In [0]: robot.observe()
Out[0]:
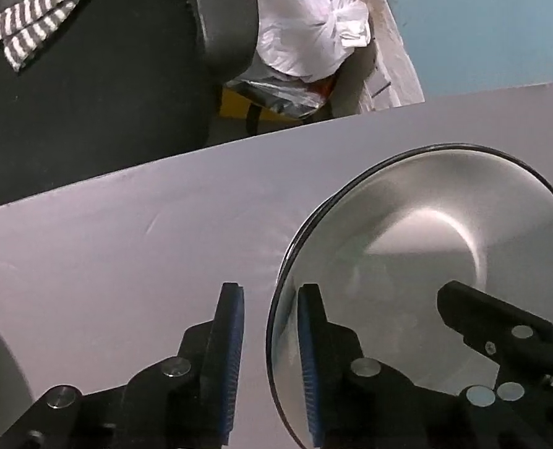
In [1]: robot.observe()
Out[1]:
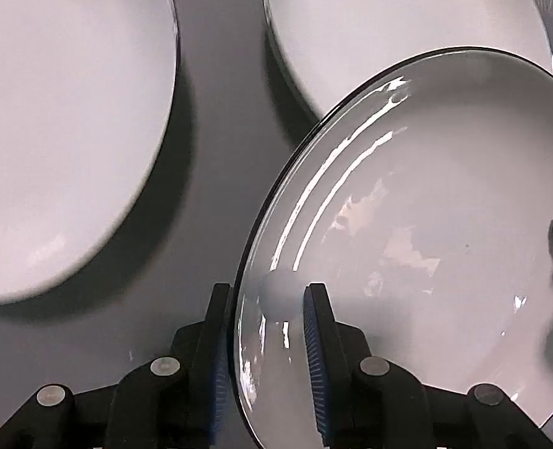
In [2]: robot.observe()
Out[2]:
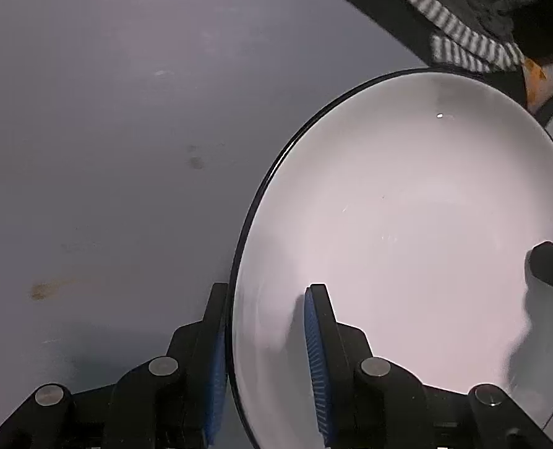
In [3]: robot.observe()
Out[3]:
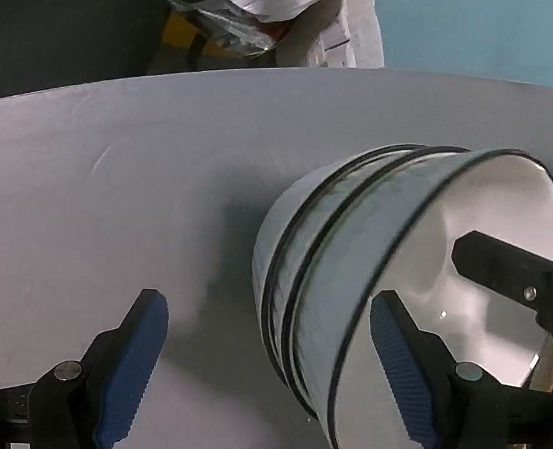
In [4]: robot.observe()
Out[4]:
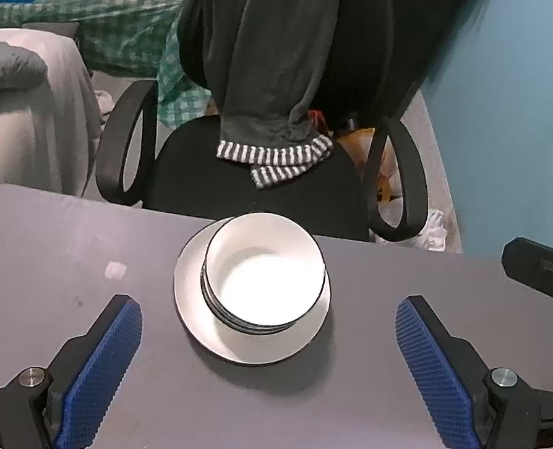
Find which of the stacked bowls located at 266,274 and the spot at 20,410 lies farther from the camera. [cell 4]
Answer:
The stacked bowls located at 266,274
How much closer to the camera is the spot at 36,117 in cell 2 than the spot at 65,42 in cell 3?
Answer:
5.9 inches
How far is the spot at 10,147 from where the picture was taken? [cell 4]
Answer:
30.0 inches
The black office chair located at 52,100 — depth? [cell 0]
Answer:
15.5 inches
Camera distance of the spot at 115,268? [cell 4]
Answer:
16.9 inches
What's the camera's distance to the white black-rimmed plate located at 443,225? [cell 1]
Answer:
5.0 inches
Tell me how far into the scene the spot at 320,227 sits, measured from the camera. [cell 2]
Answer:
5.0 inches
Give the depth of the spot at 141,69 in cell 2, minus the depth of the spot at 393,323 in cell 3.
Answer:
3.0 inches
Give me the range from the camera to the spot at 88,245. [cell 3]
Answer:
5.9 inches
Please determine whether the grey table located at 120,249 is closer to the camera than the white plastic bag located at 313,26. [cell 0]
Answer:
Yep
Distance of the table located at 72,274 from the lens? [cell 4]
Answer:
16.2 inches
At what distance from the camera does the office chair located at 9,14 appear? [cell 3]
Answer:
10.8 inches
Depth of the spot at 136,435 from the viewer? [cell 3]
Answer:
6.9 inches
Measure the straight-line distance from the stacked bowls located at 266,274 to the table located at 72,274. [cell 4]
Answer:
9.8 inches
